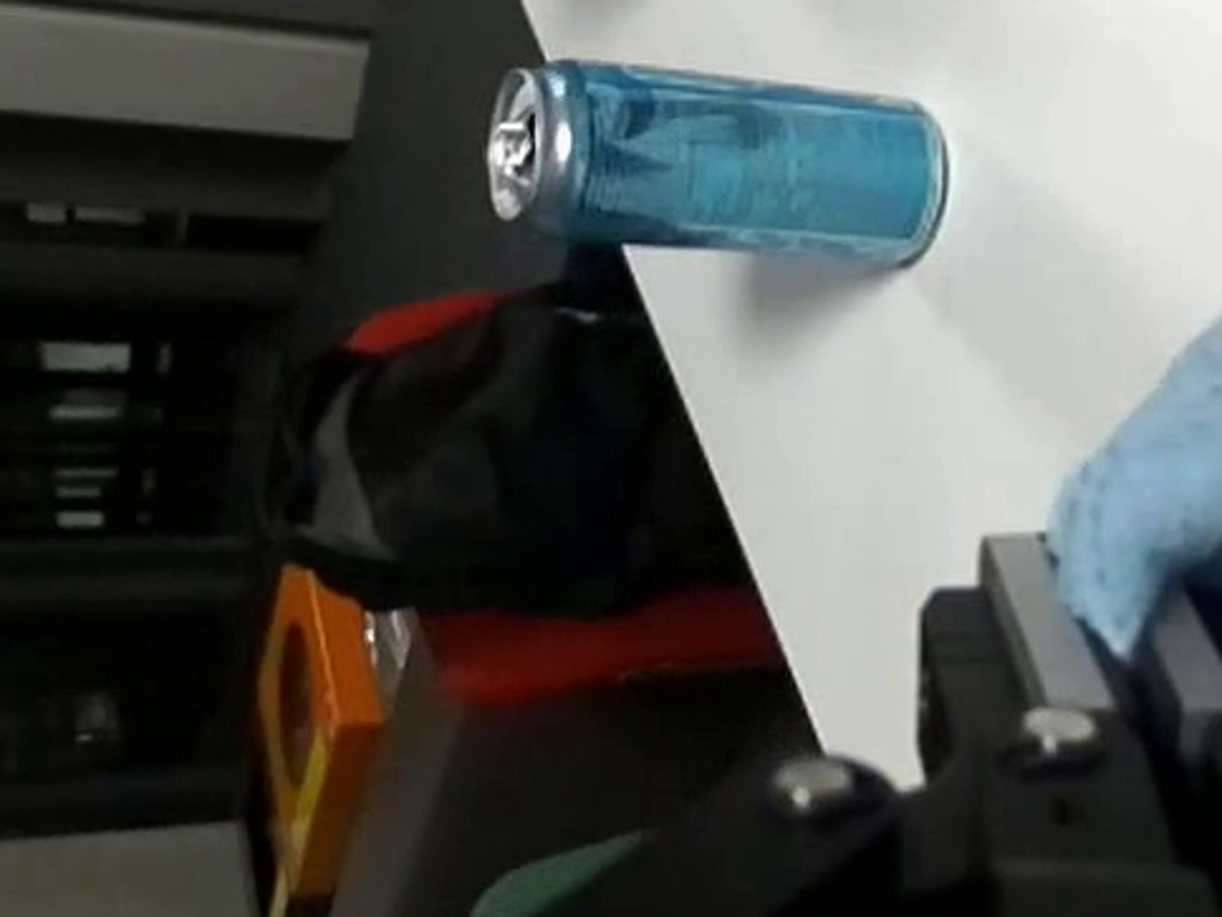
- the blue can at [748, 160] width: 61 mm.
- the blue can at [748, 160] end-to-end length: 172 mm.
